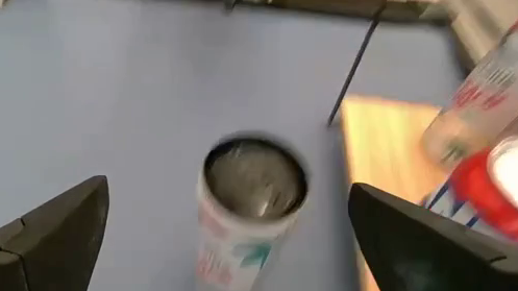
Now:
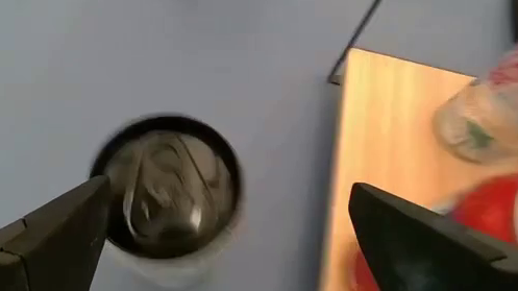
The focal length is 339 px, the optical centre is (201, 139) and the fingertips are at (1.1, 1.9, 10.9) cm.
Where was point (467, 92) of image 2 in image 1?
[439, 118]
